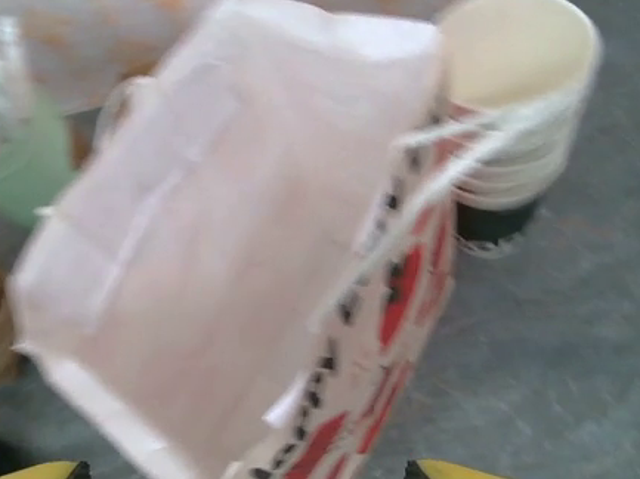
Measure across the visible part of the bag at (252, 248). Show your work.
True span ≈ 21.1 cm
Endpoints: (134, 464), (379, 18)
Apparent span = √((379 − 134)² + (464 − 18)²) = 509 px
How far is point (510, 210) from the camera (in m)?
0.387
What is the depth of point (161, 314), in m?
0.332
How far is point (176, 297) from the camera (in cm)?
33.9
